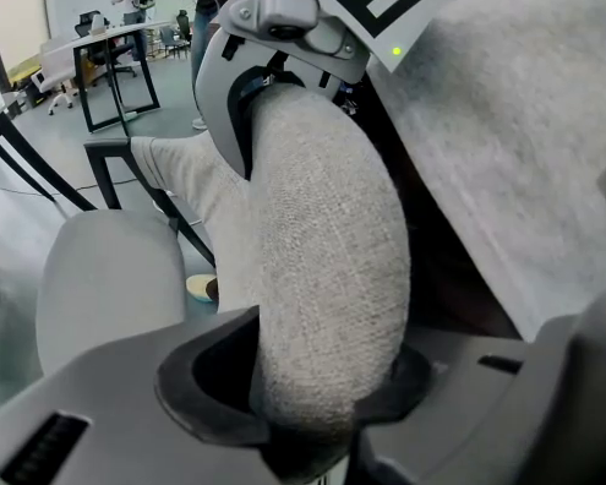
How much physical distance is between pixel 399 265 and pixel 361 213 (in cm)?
2.8

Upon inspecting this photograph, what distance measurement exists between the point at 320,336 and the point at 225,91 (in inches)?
6.11

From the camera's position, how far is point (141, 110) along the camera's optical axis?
1.043 meters

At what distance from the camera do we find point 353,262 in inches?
3.10

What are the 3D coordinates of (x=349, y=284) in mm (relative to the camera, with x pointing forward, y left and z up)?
(76, -19, -18)

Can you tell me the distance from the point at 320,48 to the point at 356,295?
14.5 centimetres

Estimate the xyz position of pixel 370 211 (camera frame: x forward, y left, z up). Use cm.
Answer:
(7.1, -2.7, 1.2)

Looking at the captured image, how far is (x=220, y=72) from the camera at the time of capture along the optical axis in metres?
0.081

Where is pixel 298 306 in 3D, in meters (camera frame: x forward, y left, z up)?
(0.081, 0.002, -0.029)

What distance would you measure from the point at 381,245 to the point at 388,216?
13 millimetres

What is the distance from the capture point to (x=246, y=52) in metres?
0.075

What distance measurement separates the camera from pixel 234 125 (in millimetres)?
118

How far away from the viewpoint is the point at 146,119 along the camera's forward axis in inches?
41.26

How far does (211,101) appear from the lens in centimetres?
9.5

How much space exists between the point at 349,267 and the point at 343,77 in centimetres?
14.0

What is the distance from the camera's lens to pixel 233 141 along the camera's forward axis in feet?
0.415

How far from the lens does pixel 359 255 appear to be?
0.077 m
